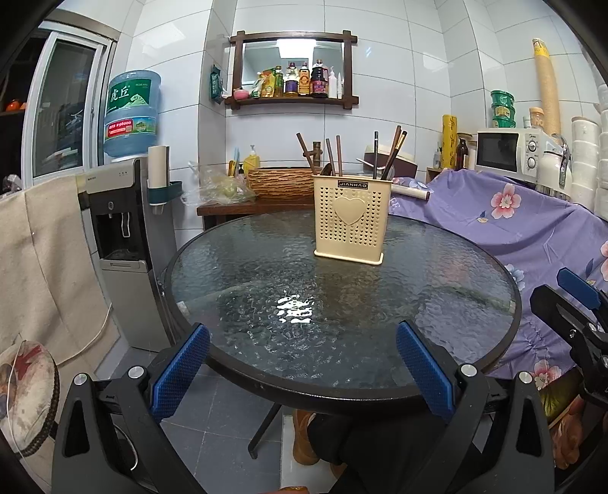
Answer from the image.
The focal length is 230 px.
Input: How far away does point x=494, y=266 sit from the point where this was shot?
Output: 16.2 in
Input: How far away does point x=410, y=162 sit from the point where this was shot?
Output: 43.2 in
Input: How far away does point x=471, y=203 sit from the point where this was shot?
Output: 33.2 in
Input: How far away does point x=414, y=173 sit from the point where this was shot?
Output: 44.5 in
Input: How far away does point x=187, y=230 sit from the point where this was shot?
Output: 40.8 in
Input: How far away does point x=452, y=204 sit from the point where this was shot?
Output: 34.7 in
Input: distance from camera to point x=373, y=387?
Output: 7.3 in
